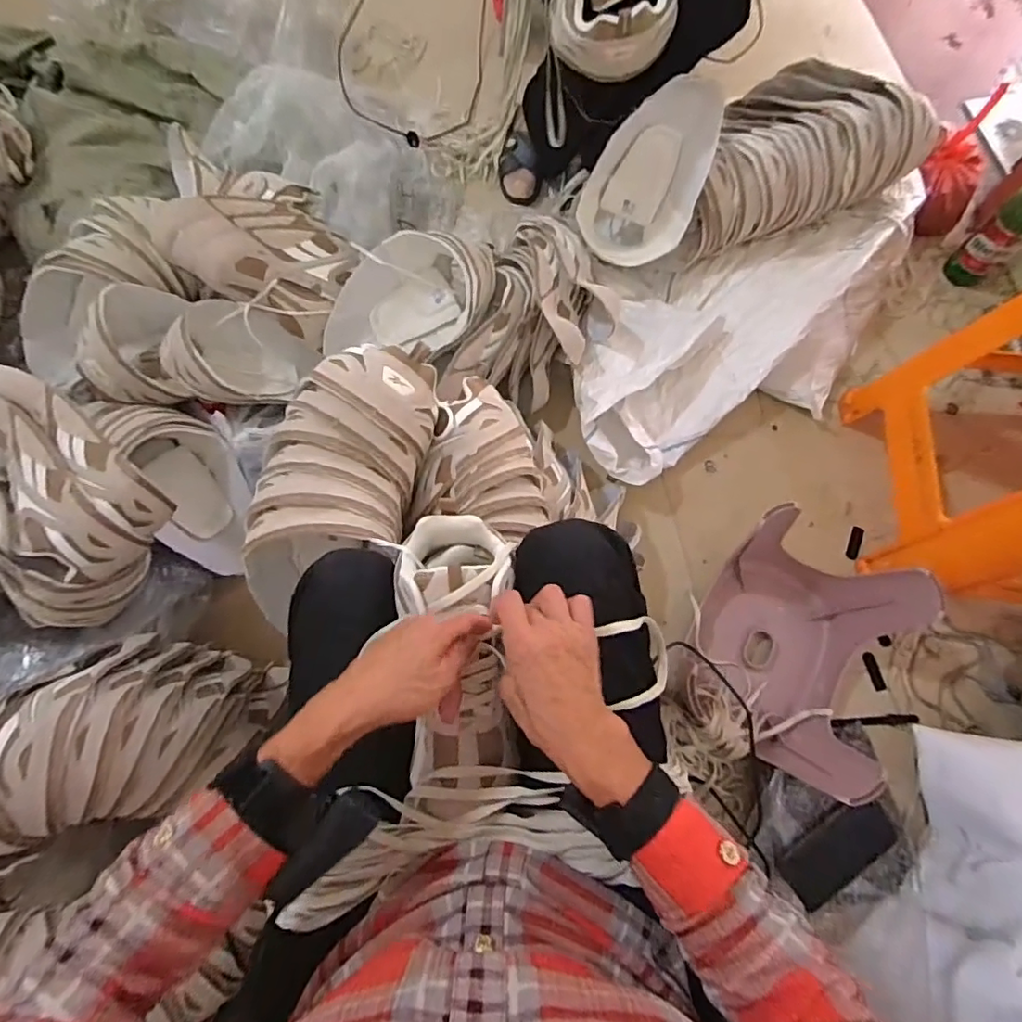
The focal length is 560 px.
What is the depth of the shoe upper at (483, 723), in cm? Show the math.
Edges: (452, 515), (459, 817)
Physical size ≈ 25.8 cm
Size in pixels = √((459 - 452)² + (817 - 515)²) = 302 px
Distance from the camera = focal length · physical size / size in pixels = 560 · 25.8 / 302 = 47.8 cm
